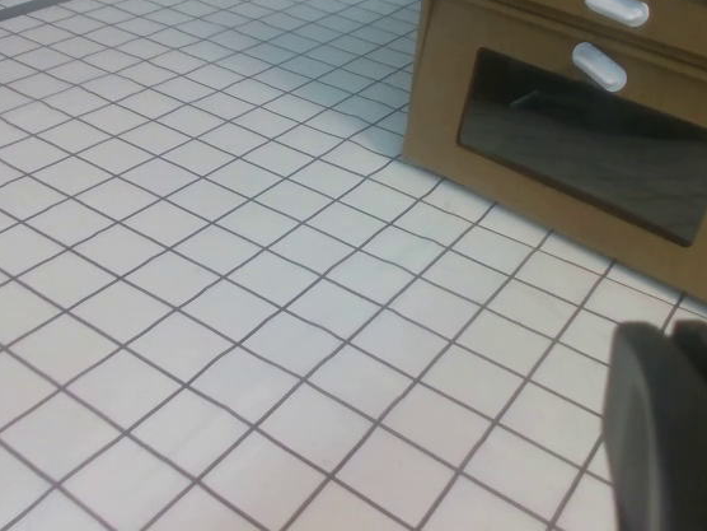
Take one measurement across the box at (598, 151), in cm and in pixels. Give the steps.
Real span: about 13.5 cm
Opposite edges: (568, 235), (635, 48)
Span in the image = sqrt((635 - 568)^2 + (235 - 48)^2) = 199 px
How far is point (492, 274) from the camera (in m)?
0.51
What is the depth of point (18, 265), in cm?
47.4
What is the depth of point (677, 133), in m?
0.46
